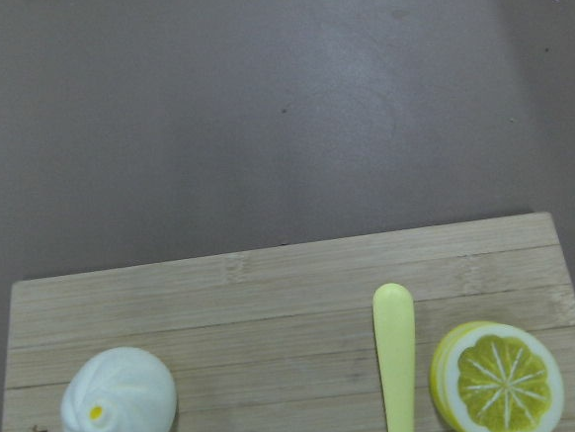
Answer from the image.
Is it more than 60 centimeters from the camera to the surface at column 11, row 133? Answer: no
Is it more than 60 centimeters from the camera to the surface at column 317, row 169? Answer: no
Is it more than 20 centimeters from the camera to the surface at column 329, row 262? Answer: yes
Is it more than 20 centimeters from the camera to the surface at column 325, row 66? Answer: yes
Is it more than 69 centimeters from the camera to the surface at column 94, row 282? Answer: no
